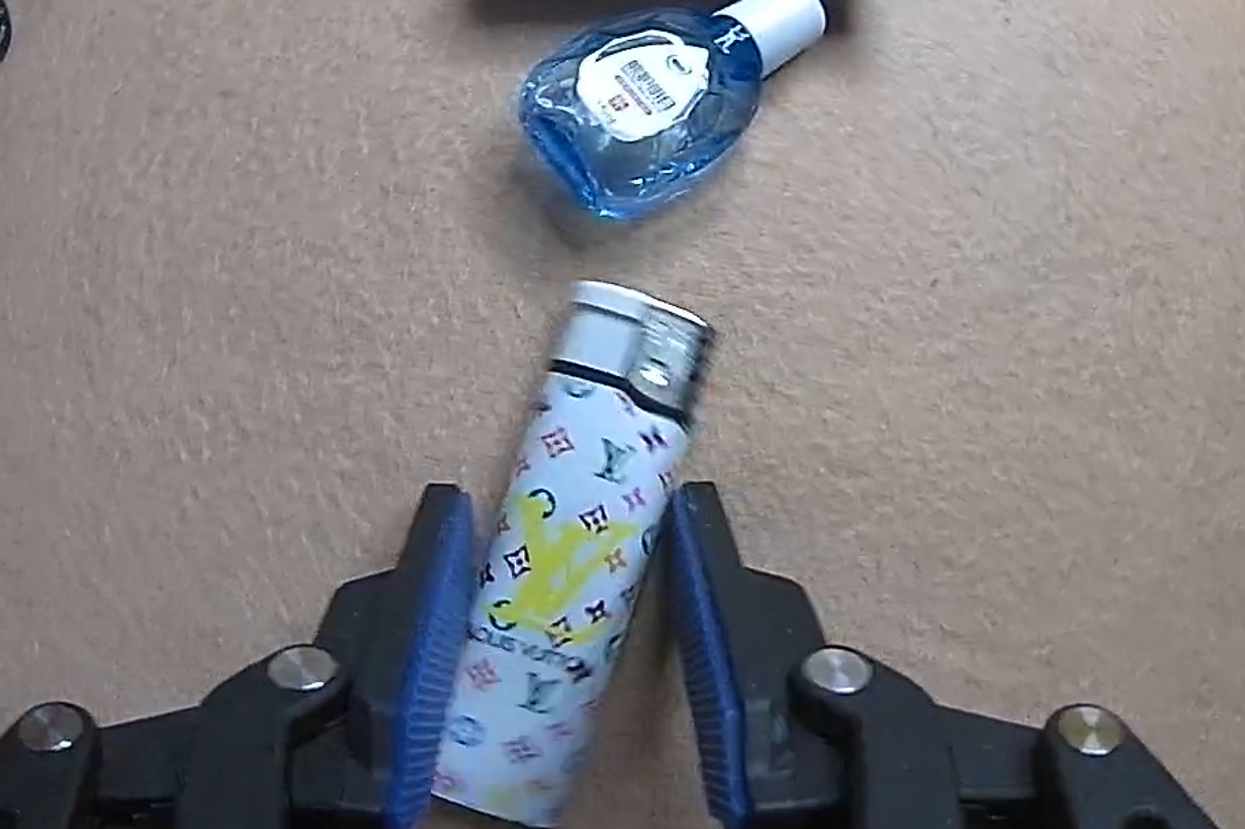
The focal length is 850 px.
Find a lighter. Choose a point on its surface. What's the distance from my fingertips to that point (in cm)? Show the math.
Where the fingertips would meet: pixel (572, 524), depth ≈ 12.9 cm
Lighter: pixel (566, 560), depth ≈ 11.3 cm
Forward = object depth − fingertip depth = 11.3 − 12.9 = -1.6 cm
Right of the fingertips ≈ -0.1 cm
Down from the fingertips ≈ 0.1 cm
Total distance = √(forward² + right² + down²) = √((-1.6)² + (-0.1)² + 0.1²) = 1.6 cm
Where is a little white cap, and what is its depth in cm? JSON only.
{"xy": [780, 21], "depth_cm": 13.6}
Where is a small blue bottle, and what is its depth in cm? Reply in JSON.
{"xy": [643, 102], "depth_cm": 12.6}
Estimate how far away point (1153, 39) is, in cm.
14.8
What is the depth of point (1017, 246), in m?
0.14
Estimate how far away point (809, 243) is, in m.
0.14
